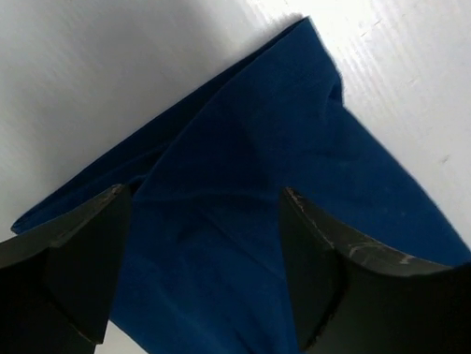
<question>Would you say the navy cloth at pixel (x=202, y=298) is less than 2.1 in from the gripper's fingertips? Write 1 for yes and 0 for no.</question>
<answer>0</answer>
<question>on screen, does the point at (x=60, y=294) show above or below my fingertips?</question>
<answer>below</answer>
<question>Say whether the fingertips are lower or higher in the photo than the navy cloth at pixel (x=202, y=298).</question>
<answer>higher</answer>
